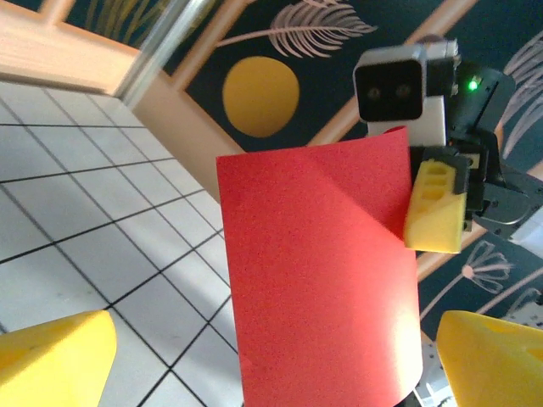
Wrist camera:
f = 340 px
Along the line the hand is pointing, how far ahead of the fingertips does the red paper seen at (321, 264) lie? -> approx. 62mm
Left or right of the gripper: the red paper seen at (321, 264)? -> right
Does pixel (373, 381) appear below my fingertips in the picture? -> yes
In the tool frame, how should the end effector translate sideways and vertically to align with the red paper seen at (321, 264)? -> 23mm right / 24mm down
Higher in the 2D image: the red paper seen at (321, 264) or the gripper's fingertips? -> the red paper seen at (321, 264)
